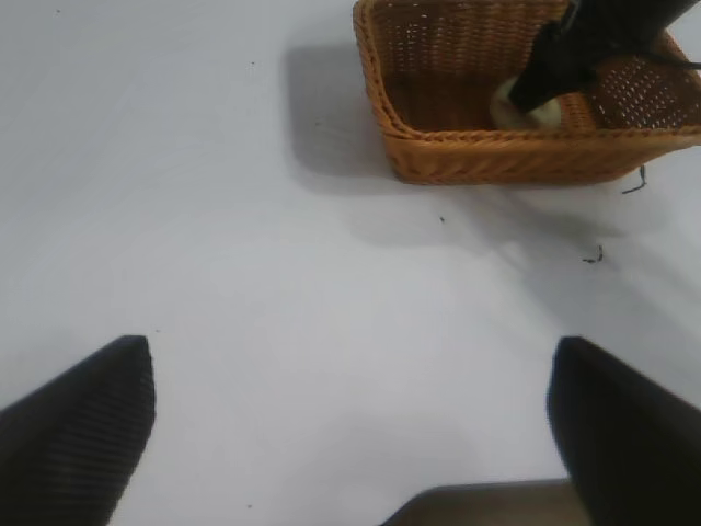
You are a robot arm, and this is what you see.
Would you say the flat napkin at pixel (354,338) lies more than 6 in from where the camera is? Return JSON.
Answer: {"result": null}
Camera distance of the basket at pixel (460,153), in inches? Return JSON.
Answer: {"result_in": 15.1}
